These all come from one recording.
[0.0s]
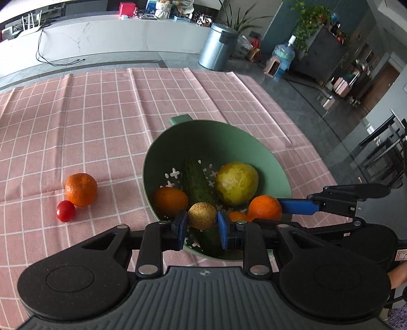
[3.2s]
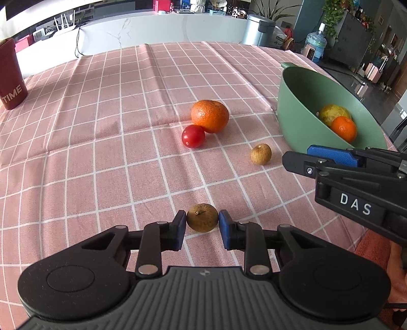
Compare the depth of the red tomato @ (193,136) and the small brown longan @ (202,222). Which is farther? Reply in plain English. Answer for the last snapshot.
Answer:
Of the red tomato @ (193,136) and the small brown longan @ (202,222), the camera is farther from the red tomato.
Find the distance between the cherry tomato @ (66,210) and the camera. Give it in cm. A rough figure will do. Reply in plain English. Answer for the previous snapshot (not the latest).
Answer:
The distance from the camera to the cherry tomato @ (66,210) is 19 cm.
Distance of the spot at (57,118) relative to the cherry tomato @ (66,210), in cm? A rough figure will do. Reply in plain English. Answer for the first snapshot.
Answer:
From the cherry tomato @ (66,210) to the spot at (57,118) it is 20 cm.
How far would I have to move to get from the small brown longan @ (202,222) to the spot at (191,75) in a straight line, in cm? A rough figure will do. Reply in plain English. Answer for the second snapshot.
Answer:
The distance of the small brown longan @ (202,222) from the spot at (191,75) is about 28 cm.
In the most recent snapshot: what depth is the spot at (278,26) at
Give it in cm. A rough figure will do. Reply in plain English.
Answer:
In camera coordinates, the spot at (278,26) has a depth of 171 cm.
